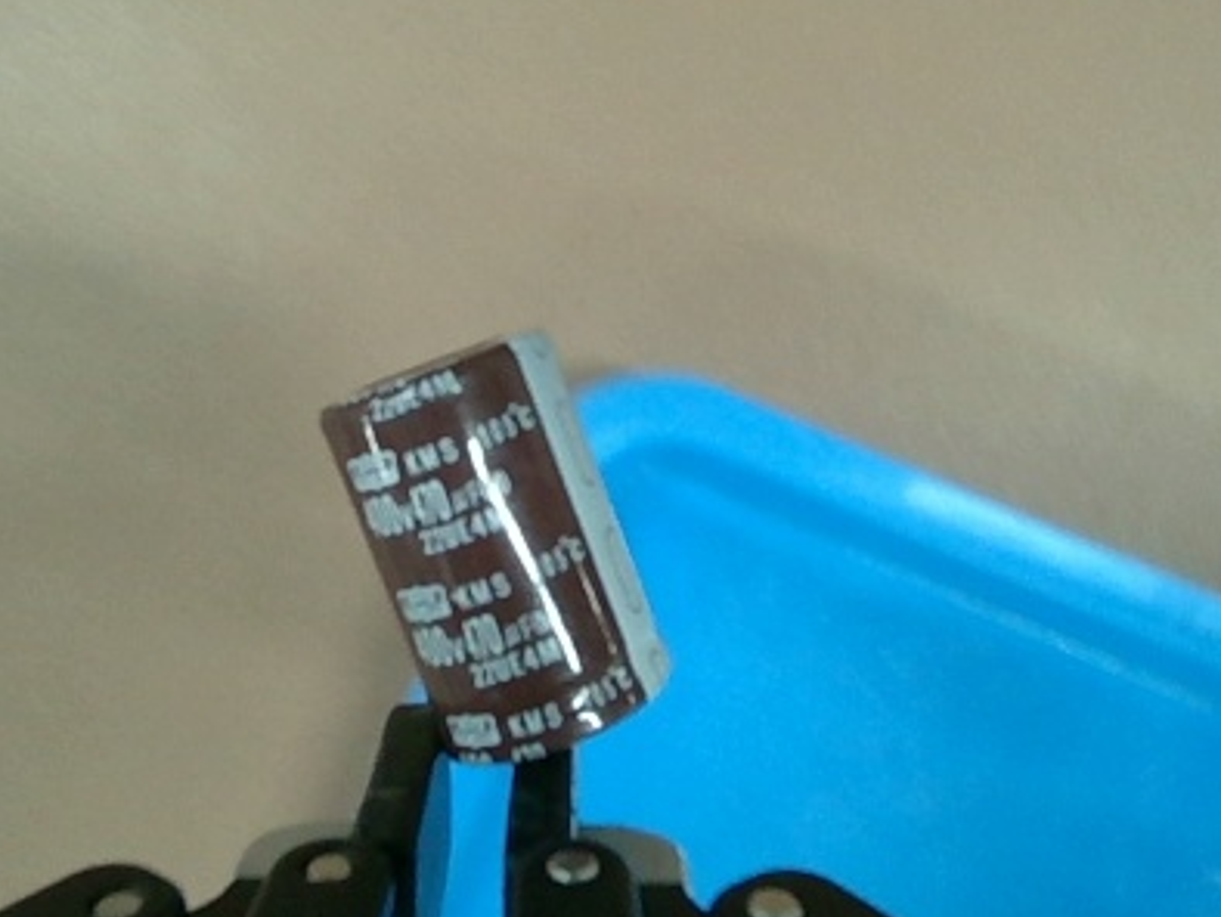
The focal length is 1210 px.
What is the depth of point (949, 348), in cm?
29.3
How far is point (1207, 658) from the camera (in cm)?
26.3
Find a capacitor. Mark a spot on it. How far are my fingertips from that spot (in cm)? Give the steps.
Where the fingertips would meet: pixel (479, 820), depth ≈ 16.4 cm
Capacitor: pixel (494, 540), depth ≈ 12.9 cm
Forward = object depth − fingertip depth = 12.9 − 16.4 = -3.5 cm
Right of the fingertips ≈ 0.4 cm
Down from the fingertips ≈ -4.4 cm
Distance = √(forward² + right² + down²) = √((-3.5)² + 0.4² + (-4.4)²) = 5.6 cm
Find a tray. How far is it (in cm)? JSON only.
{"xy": [1042, 788], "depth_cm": 28.5}
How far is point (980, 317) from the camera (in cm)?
29.2
